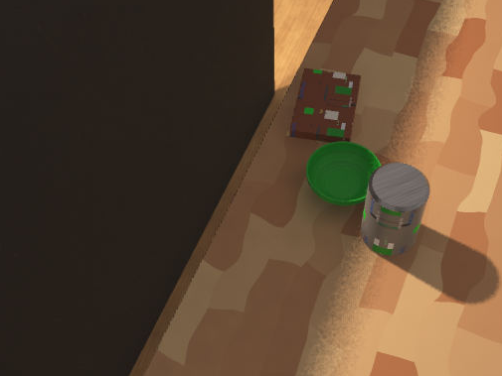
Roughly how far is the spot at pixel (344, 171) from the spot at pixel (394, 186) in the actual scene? Around 16 cm
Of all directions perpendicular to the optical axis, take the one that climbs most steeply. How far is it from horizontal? Around 36 degrees
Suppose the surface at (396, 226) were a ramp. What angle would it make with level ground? Around 90 degrees
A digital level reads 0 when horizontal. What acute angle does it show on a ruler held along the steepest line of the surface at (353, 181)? Around 1 degree
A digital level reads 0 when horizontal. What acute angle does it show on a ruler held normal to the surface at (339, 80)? Around 90 degrees
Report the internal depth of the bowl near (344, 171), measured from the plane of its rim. Around 3 cm
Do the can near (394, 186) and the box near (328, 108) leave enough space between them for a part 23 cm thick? No
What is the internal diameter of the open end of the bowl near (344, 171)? Around 10 cm
